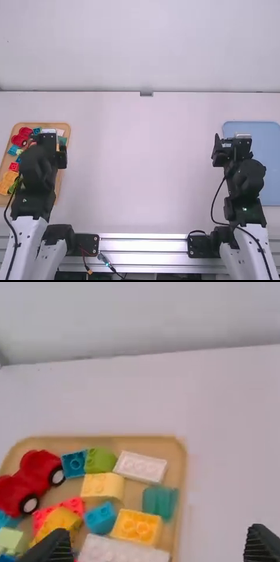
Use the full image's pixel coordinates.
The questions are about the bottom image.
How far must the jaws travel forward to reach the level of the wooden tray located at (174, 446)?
11.5 inches
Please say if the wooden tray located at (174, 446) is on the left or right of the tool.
right
